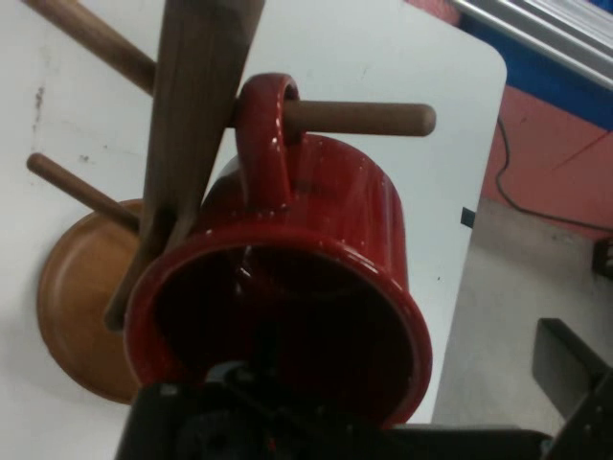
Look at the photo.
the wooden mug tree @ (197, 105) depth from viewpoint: 16.3 centimetres.
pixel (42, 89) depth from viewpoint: 44.9 centimetres.
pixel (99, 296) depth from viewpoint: 40.1 centimetres.
